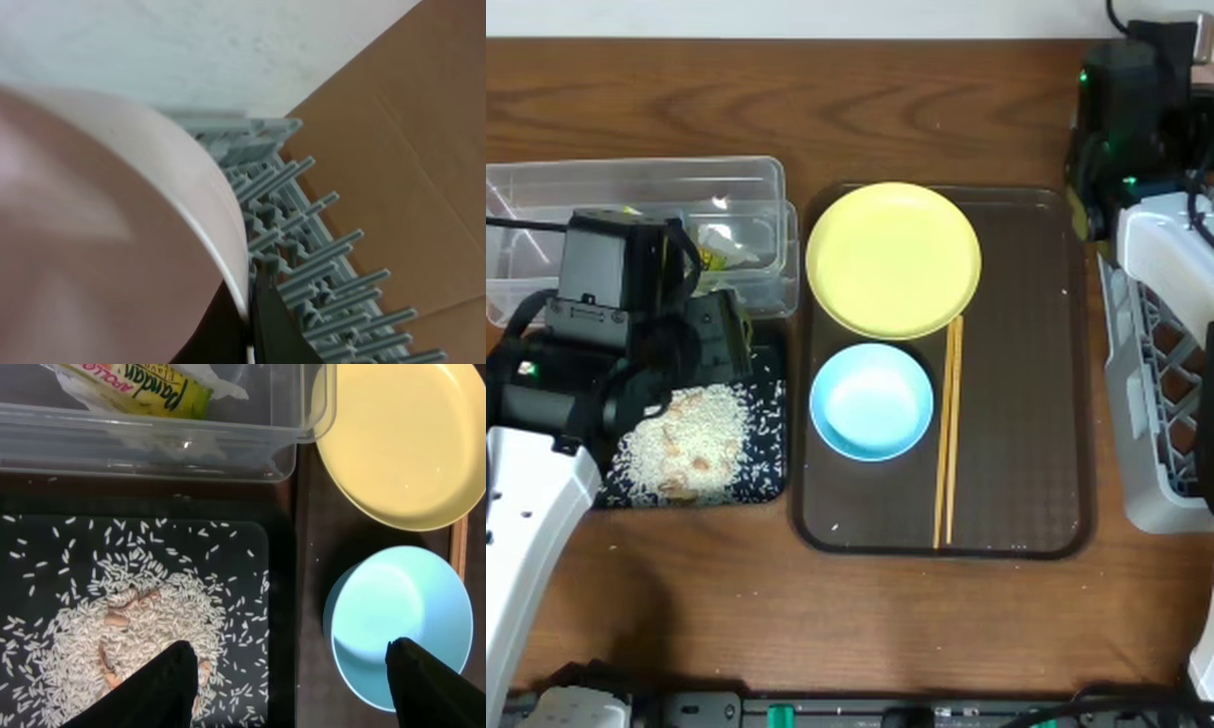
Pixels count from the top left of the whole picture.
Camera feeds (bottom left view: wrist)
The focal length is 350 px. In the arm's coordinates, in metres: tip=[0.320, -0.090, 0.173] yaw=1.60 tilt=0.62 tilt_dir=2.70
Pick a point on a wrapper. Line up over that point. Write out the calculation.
Wrapper: at (134, 370)
Where the gripper would land: (213, 598)
Gap right in the image ≈ -0.058 m
Gap up in the image ≈ 0.146 m
Image right, in the arm's axes = (cos(yaw), sin(yaw)) = (cos(1.60), sin(1.60)) = (-0.029, 1.000)
Image up, in the arm's axes = (-sin(yaw), cos(yaw)) = (-1.000, -0.029)
Move = gap right × image right + gap up × image up = -0.058 × (-0.029, 1.000) + 0.146 × (-1.000, -0.029) = (-0.144, -0.062) m
New position = tip + move = (0.320, -0.090) + (-0.144, -0.062) = (0.176, -0.152) m
Length of the move = √((-0.144)² + (-0.062)²) = 0.157 m
Lined up to begin with (within 0.02 m)? 0.157 ≥ 0.02, so no
